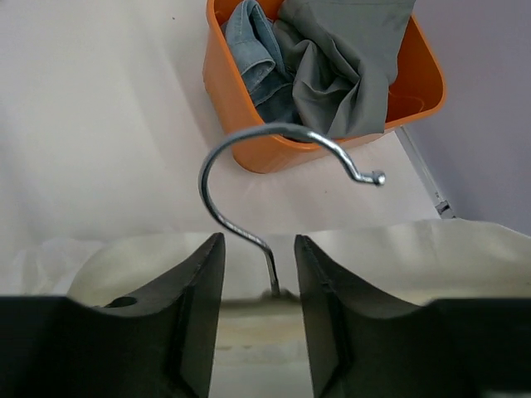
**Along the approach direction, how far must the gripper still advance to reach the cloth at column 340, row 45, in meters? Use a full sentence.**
Moving straight along its axis, the tool tip reaches the level of the cloth at column 340, row 45 after 0.367 m.

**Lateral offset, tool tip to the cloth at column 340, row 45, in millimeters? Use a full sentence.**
Relative to the jaws, the side-to-side position of the cloth at column 340, row 45 is 100 mm to the right.

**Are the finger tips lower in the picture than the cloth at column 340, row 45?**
Yes.

